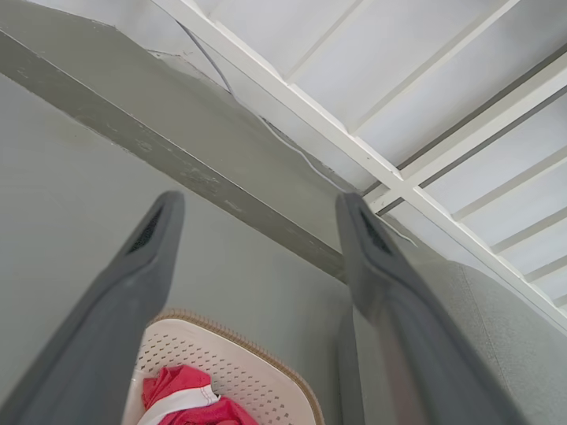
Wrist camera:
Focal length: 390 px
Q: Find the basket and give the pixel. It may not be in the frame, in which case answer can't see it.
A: [247, 375]
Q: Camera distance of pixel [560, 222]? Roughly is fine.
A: approximately 1012 millimetres
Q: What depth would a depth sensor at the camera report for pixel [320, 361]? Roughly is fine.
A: approximately 764 millimetres
